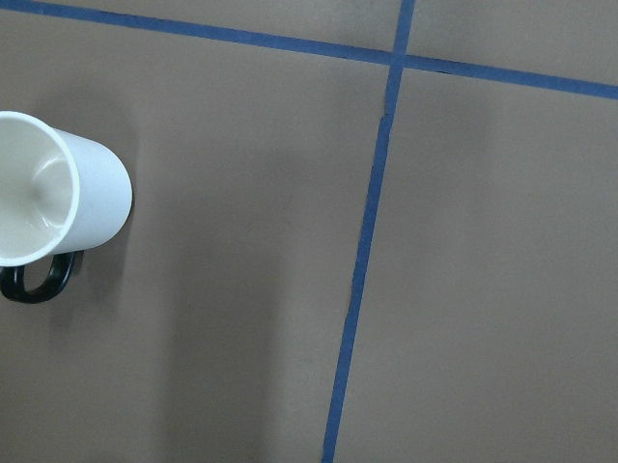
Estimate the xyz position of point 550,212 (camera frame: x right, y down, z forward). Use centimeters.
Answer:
(18.6, -1.3, 34.4)

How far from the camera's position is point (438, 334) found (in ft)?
1.16

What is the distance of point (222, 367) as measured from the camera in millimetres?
363

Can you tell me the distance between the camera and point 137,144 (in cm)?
36.1

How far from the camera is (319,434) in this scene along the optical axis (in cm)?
36.1

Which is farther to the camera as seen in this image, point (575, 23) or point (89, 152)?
point (575, 23)

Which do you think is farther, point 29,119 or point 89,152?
point 89,152

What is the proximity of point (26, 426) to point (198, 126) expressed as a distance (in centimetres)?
29.1

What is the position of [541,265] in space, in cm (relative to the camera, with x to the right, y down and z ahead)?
(17.9, 2.8, 34.6)

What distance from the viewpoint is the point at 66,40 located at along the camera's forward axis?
1.183 ft

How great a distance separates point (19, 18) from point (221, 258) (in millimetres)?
257

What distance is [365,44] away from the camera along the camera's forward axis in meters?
0.35

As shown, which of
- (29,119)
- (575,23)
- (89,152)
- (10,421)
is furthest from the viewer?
(10,421)

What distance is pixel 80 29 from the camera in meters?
0.36

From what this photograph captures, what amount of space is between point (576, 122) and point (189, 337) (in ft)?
1.14

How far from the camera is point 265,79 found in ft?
1.16

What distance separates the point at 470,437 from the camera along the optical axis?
35.4 centimetres

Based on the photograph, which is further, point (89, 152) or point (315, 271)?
point (315, 271)

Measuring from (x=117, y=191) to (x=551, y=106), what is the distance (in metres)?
0.34

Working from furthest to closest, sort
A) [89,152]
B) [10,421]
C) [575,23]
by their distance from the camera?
[10,421], [575,23], [89,152]

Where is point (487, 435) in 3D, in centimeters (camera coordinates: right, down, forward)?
(14.0, 16.3, 35.3)

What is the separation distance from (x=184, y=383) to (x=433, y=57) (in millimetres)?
326

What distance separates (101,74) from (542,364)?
419mm
